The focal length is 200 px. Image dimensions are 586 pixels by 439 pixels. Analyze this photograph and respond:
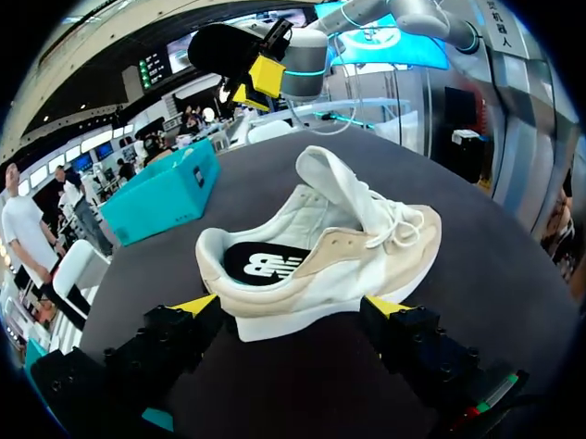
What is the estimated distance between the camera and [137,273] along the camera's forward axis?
31.2 centimetres

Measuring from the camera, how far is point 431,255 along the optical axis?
6.98 inches

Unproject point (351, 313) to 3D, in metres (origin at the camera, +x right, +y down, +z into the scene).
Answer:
(0.064, 0.103, 0.191)

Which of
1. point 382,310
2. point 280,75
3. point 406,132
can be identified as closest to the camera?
point 382,310

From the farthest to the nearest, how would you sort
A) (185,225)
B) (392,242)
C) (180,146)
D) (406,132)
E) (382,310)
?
(180,146) → (406,132) → (185,225) → (392,242) → (382,310)

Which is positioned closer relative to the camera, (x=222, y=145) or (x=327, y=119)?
(x=222, y=145)

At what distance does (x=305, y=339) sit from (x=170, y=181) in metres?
0.397

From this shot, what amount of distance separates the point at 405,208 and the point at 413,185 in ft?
0.821

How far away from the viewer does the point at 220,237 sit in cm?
17.1

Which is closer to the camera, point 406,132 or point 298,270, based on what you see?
point 298,270

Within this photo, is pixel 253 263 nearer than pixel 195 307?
No

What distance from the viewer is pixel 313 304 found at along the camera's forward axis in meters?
0.158

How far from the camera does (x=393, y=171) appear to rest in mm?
426

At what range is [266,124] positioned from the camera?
1379mm

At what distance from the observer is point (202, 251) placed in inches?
5.63

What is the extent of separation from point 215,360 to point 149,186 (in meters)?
0.383

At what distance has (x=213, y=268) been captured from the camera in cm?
14.3

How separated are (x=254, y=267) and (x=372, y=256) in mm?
105

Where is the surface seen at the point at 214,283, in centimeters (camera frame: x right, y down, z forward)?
(-6.4, 5.2, 14.4)

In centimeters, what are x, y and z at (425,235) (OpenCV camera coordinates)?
(14.2, 1.7, 17.6)

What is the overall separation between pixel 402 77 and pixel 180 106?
6.629 metres

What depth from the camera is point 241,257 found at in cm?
17.7

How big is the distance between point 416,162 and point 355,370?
51.8 cm
